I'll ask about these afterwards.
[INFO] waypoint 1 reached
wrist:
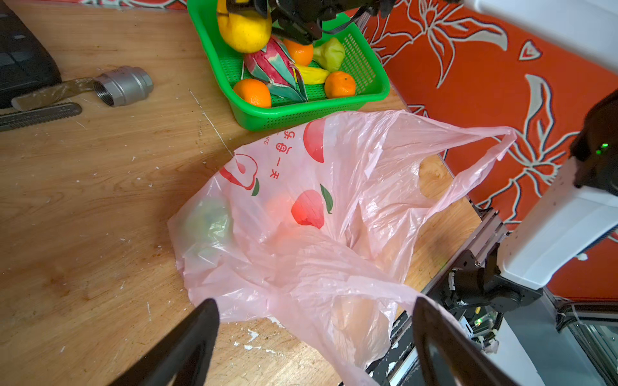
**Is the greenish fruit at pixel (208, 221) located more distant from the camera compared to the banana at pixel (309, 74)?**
no

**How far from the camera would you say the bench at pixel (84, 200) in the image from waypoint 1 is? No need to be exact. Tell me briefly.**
The bench at pixel (84, 200) in the image from waypoint 1 sits about 28 cm away.

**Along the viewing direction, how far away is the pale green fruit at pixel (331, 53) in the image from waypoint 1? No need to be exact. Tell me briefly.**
Approximately 52 cm.

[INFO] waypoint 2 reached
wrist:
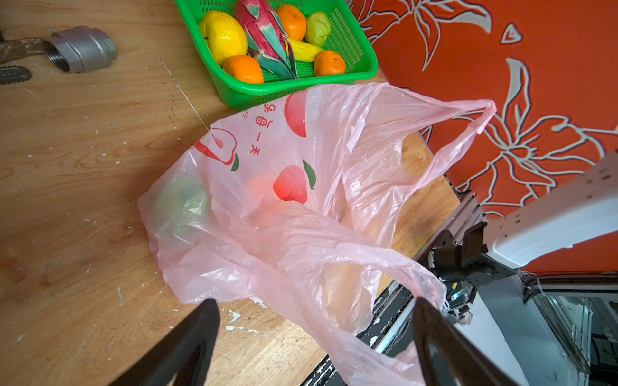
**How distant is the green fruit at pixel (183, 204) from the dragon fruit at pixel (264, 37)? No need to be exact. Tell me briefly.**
31 cm or so.

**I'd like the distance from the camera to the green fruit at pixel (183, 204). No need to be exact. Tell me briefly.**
That's 24 cm.

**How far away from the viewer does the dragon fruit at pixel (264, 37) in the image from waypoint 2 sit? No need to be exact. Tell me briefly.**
The depth is 39 cm.

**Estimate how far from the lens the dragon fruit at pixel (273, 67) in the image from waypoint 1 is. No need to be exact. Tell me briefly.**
Around 41 cm.

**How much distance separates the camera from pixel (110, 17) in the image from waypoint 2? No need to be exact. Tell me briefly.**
35 cm.

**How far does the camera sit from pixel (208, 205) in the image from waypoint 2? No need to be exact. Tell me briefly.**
Close to 25 cm.

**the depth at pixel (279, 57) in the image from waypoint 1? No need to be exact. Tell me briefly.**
Roughly 41 cm from the viewpoint.

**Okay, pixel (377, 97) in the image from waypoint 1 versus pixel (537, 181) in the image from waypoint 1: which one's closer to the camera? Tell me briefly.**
Going with pixel (377, 97) in the image from waypoint 1.

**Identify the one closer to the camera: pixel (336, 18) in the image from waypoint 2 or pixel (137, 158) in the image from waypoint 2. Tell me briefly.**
The closer one is pixel (137, 158) in the image from waypoint 2.

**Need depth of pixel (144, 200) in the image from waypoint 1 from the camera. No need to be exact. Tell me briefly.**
Around 30 cm.

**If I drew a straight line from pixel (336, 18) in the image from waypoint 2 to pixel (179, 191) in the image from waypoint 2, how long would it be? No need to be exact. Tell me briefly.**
approx 52 cm

